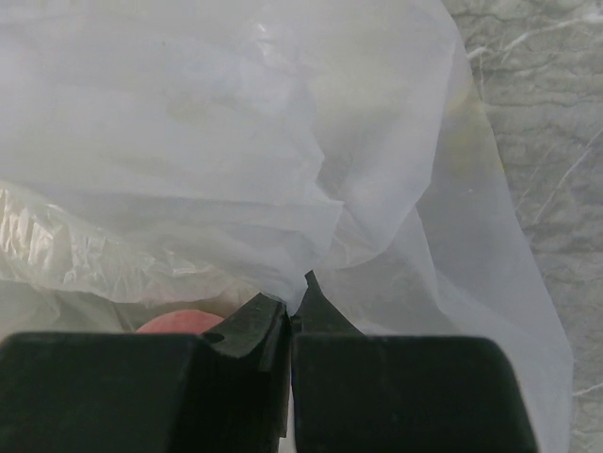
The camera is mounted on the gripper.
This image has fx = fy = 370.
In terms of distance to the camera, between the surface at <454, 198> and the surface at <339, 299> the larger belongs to the surface at <339, 299>.
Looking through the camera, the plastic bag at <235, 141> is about 17.7 centimeters away.
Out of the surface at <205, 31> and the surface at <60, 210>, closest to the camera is the surface at <205, 31>.
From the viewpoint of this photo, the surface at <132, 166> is 19.3 centimeters away.
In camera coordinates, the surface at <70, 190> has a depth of 20.6 centimeters.
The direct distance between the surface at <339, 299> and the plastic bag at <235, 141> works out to 9.4 centimeters.
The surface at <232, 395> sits 4.9 centimeters from the camera.
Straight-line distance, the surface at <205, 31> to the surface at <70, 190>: 11.9 centimeters.
